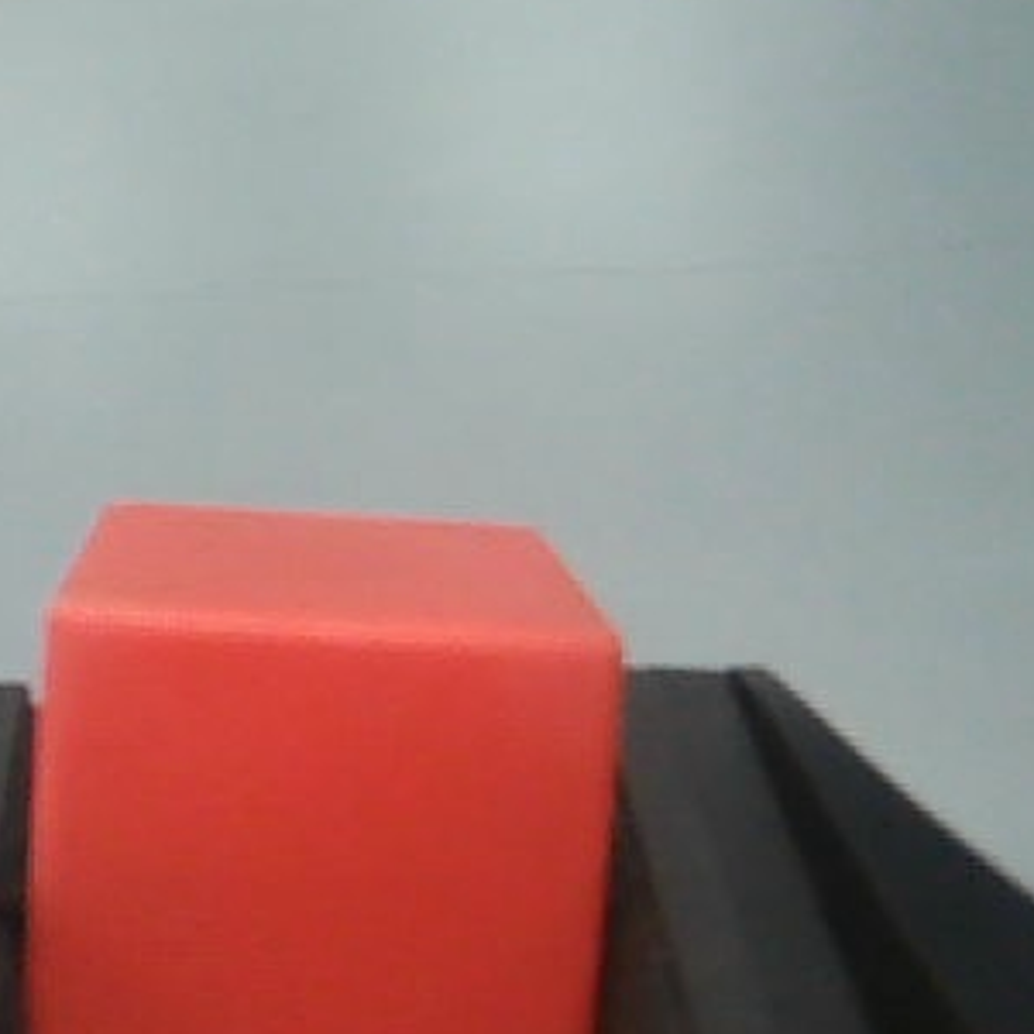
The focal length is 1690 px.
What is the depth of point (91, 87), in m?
2.051
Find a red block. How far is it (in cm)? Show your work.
Pixel: (331, 733)
Edge pixels: (35, 832), (604, 865)
Size in pixels = √((604 − 35)² + (865 − 832)²) = 570 px
Real size ≈ 3.9 cm
Depth = focal length × real size / size in pixels = 1690 × 3.9 / 570 = 11.6 cm
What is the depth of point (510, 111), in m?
1.881
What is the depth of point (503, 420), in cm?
150.4
